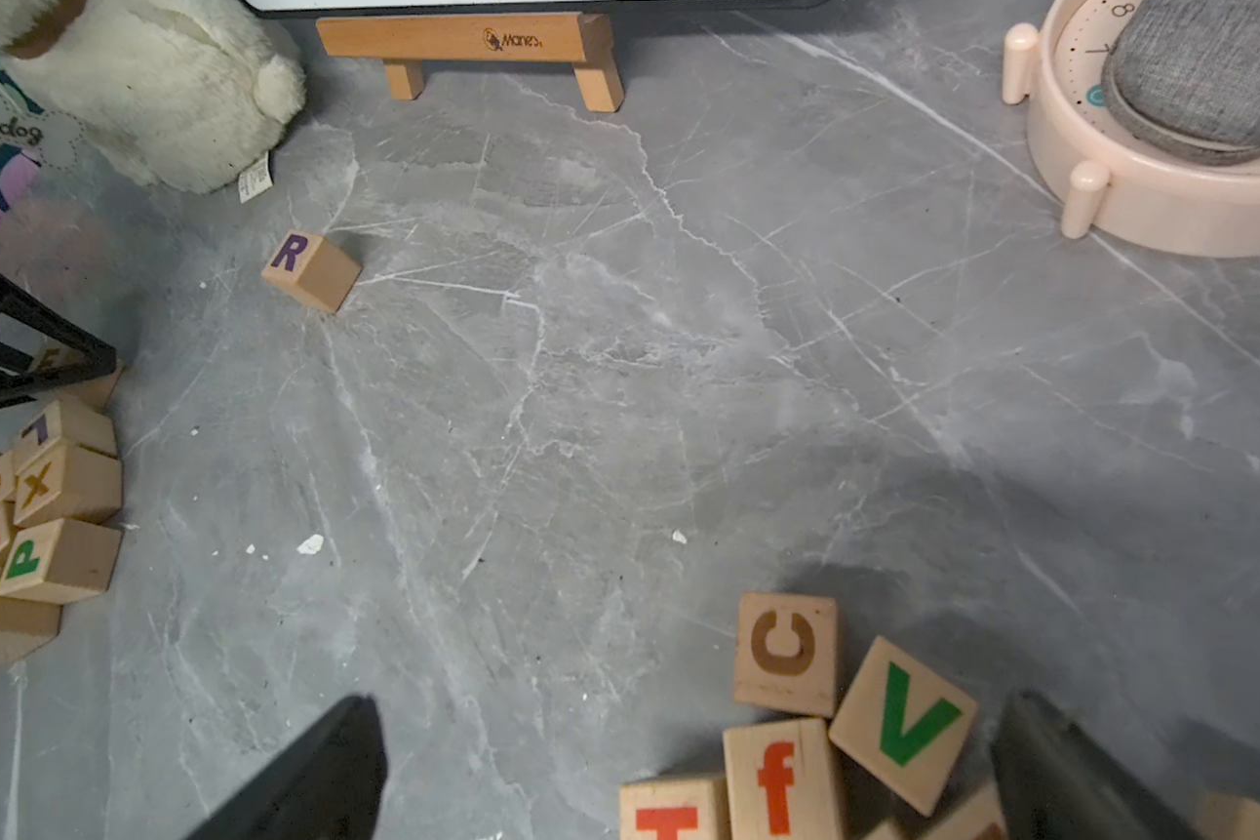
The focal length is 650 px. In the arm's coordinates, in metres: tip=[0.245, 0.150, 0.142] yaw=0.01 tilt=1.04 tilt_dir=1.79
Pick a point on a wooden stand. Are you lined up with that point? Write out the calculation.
Wooden stand: pixel (461, 36)
Going straight down, the gripper lands at: (798, 756)
Gap right in the picture: about -0.145 m
Gap up in the picture: about 0.310 m
Picture right, in the arm's axes = (cos(yaw), sin(yaw)) = (cos(0.01), sin(0.01)) = (1.000, 0.010)
Picture up, in the arm's axes = (-sin(yaw), cos(yaw)) = (-0.010, 1.000)
Move = gap right * picture right + gap up * picture up = -0.145 * (1.000, 0.010) + 0.310 * (-0.010, 1.000) = (-0.148, 0.309) m
New position = tip + move = (0.245, 0.150) + (-0.148, 0.309) = (0.097, 0.459) m
Distance to move = sqrt((-0.148)^2 + 0.309^2) = 0.343 m
Lined up (within 0.02 m)? 0.343 >= 0.02, so no
